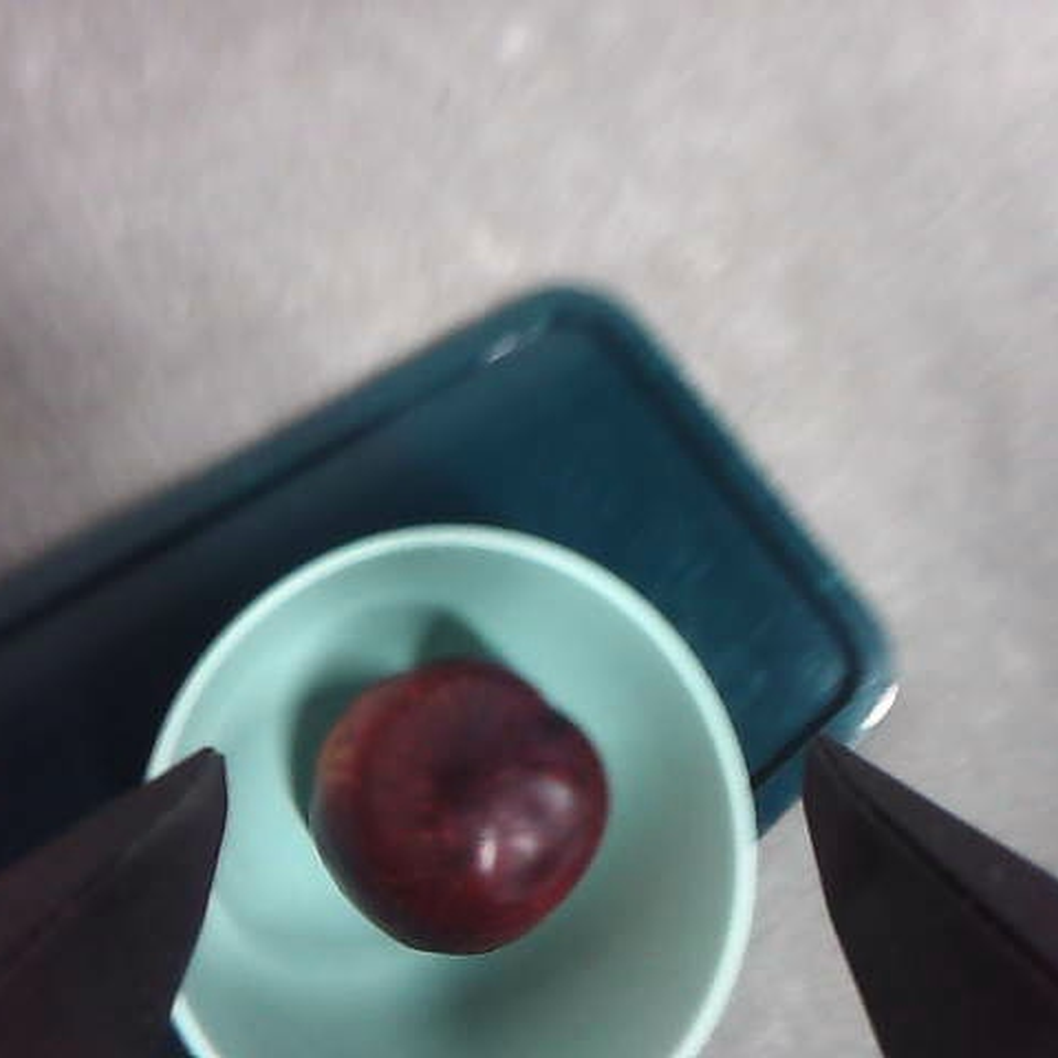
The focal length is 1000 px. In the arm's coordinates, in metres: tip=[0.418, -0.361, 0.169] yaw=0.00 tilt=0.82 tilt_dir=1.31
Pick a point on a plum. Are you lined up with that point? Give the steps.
Plum: at (508, 757)
Spot straight below the gripper: (420, 848)
Error right in the image ≈ 0.016 m
Error up in the image ≈ 0.017 m
Image right, in the arm's axes = (cos(yaw), sin(yaw)) = (cos(0.00), sin(0.00)) = (1.000, 0.000)
Image up, in the arm's axes = (-sin(yaw), cos(yaw)) = (0.000, 1.000)
Move = error right × image right + error up × image up = 0.016 × (1.000, 0.000) + 0.017 × (0.000, 1.000) = (0.016, 0.017) m
Goal = tip + move = (0.418, -0.361) + (0.016, 0.017) = (0.434, -0.344) m
Length of the move = √(0.016² + 0.017²) = 0.023 m
Lined up (within 0.02 m)? 0.023 ≥ 0.02, so no
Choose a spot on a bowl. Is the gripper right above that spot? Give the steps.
Bowl: at (662, 719)
Spot straight below the gripper: (420, 848)
Error right in the image ≈ 0.056 m
Error up in the image ≈ 0.030 m
Image right, in the arm's axes = (cos(yaw), sin(yaw)) = (cos(0.00), sin(0.00)) = (1.000, 0.000)
Image up, in the arm's axes = (-sin(yaw), cos(yaw)) = (0.000, 1.000)
Move = error right × image right + error up × image up = 0.056 × (1.000, 0.000) + 0.030 × (0.000, 1.000) = (0.056, 0.030) m
Goal = tip + move = (0.418, -0.361) + (0.056, 0.030) = (0.474, -0.331) m
Length of the move = √(0.056² + 0.030²) = 0.064 m
Lined up (within 0.02 m)? 0.064 ≥ 0.02, so no
